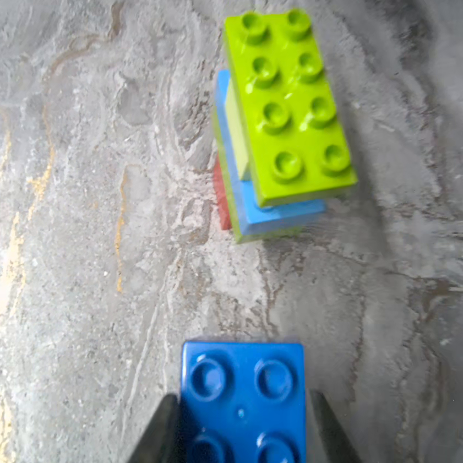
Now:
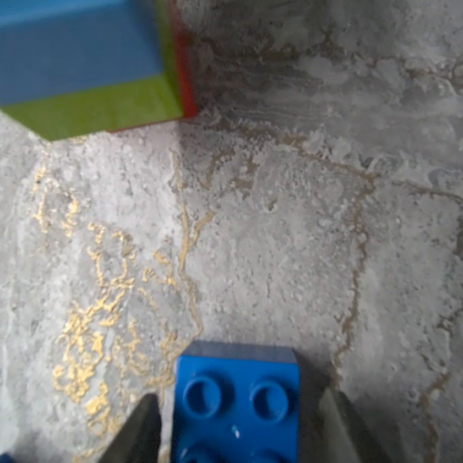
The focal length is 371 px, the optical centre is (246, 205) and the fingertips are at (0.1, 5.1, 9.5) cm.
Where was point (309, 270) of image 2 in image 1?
[336, 316]
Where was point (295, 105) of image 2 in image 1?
[322, 224]
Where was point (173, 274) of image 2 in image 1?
[262, 321]
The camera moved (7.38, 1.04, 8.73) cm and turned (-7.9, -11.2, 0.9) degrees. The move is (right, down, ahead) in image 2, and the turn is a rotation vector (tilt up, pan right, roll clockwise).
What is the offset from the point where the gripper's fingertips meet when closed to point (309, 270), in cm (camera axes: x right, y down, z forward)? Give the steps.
Match in image 1: (336, 316)
Lens distortion: small
Without the rotation = (336, 316) rotated by (7.9, 11.2, -0.9) degrees = (415, 266)
Disparity in x = 415 − 309 = 106 px
Pixels from centre = 415 − 246 = 169 px
Depth = (focal length × move right − pixels from centre × move ahead) ÷ disparity = (371 × 7.38 − 169 × 8.73) ÷ 106 = (2737.98 − 1475.37) ÷ 106 = 1262.61 ÷ 106 = 11.9 cm
Right of the camera ≈ 2.0 cm
Down from the camera ≈ 1.9 cm
From the fingertips = (right, down, depth) − fingertips = (2.0, 1.9, 11.9) − (0.1, 5.1, 9.5) = (1.9, -3.2, 2.4) cm
If I closed now, would that point be between the fingertips? no
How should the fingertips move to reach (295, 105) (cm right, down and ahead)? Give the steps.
Match in image 1: (322, 224)
Lens distortion: small
Without the rotation = (322, 224) rotated by (7.9, 11.2, -0.9) degrees = (402, 170)
Disparity in x = 402 − 295 = 107 px
Pixels from centre = 402 − 246 = 156 px
Depth = (focal length × move right − pixels from centre × move ahead) ÷ disparity = (371 × 7.38 − 156 × 8.73) ÷ 107 = (2737.98 − 1361.88) ÷ 107 = 1376.1 ÷ 107 = 12.9 cm
Right of the camera ≈ 1.7 cm
Down from the camera ≈ -3.3 cm
From the fingertips = (right, down, depth) − fingertips = (1.7, -3.3, 12.9) − (0.1, 5.1, 9.5) = (1.6, -8.4, 3.4) cm
If I closed now, would that point be between the fingertips? no
